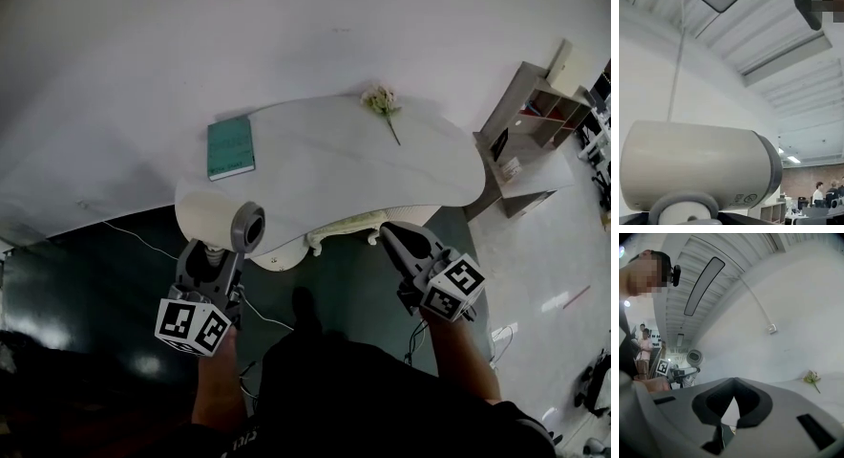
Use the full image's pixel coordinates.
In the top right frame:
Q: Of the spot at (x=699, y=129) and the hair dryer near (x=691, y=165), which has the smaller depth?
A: The hair dryer near (x=691, y=165).
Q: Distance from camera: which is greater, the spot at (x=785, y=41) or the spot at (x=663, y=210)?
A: The spot at (x=785, y=41).
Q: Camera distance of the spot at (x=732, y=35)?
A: 1564 mm.
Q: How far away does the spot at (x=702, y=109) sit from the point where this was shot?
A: 1161 mm.
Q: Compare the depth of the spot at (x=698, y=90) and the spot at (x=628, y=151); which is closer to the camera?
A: The spot at (x=628, y=151).
